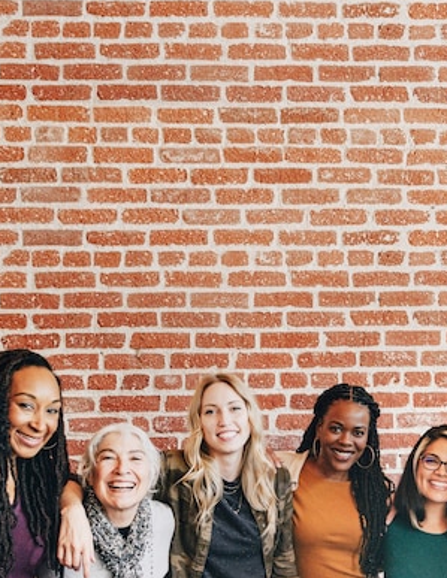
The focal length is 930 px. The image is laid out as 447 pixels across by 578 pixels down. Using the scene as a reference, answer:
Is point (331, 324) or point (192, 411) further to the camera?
point (331, 324)

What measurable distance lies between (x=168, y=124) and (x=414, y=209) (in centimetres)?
99

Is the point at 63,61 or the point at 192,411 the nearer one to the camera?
the point at 192,411

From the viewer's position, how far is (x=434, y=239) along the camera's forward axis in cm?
357

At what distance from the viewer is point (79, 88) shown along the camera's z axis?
3512mm

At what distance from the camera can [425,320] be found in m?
3.54

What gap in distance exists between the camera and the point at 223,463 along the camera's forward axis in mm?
2864

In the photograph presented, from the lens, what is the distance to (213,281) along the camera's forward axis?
347 cm

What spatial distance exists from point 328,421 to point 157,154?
1.21m

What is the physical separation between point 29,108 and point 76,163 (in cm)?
27

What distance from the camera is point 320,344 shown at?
3.48 m

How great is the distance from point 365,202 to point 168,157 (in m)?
0.77

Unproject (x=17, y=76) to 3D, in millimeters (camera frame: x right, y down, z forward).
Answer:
(-769, -788, 3494)

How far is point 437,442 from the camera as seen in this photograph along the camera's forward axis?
3.03 metres

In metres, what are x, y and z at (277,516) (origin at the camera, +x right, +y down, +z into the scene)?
(0.17, 0.71, 2.85)

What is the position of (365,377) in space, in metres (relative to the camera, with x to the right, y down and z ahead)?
(0.53, 0.33, 3.49)

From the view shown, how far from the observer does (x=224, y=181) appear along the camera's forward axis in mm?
3524

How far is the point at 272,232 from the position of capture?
352cm

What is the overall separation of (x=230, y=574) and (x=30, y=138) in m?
1.76

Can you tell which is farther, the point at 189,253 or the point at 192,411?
the point at 189,253

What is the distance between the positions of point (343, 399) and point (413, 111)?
4.04ft
